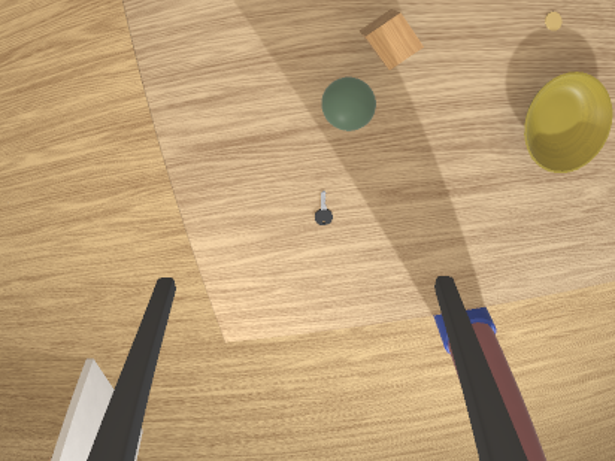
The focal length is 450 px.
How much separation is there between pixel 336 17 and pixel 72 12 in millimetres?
889

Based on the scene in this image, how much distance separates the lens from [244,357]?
1.65 metres

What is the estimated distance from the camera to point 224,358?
1.65 m

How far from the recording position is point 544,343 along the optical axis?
1.72m

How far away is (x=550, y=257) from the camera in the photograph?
24.15 inches

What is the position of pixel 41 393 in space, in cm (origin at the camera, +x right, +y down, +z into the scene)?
(-127.3, 76.5, 178.3)

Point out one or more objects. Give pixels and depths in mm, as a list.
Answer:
- ball (348, 103): 425 mm
- block (391, 38): 402 mm
- key (323, 212): 552 mm
- bowl (567, 123): 491 mm
- coin (553, 21): 424 mm

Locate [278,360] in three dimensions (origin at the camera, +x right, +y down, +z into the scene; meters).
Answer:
(-0.112, 0.495, 1.665)

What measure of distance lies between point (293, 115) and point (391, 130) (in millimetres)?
113

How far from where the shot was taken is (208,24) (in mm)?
425

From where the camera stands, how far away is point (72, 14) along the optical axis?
3.130 feet

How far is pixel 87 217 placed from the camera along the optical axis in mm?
1284

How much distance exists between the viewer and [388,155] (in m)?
0.52

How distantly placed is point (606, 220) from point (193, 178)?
0.60 meters
